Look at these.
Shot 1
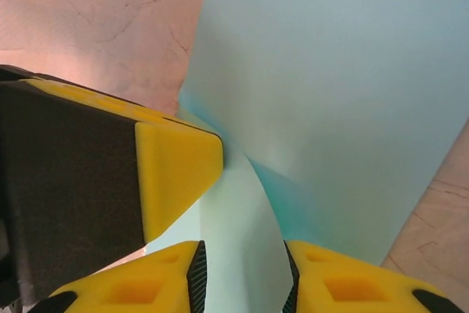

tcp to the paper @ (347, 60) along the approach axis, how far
22 mm.

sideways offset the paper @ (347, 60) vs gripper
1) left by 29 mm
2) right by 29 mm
2

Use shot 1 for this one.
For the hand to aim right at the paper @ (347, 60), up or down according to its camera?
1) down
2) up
2

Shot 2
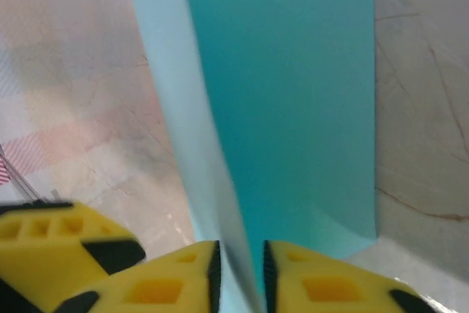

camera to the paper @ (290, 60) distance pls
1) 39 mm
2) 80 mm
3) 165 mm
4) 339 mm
2

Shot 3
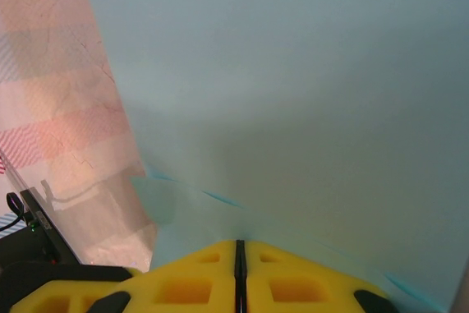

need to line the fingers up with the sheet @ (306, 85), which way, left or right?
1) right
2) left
1

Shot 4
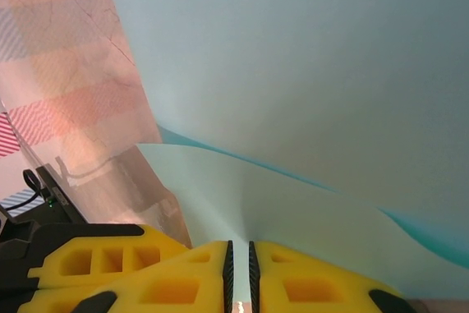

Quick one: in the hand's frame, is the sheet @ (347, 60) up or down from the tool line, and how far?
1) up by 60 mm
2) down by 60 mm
1

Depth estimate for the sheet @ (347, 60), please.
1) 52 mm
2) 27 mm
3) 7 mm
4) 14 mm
1

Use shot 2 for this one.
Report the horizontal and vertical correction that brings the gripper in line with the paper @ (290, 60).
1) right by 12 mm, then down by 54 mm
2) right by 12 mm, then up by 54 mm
2

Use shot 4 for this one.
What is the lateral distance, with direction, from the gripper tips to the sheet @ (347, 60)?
Right by 16 mm.

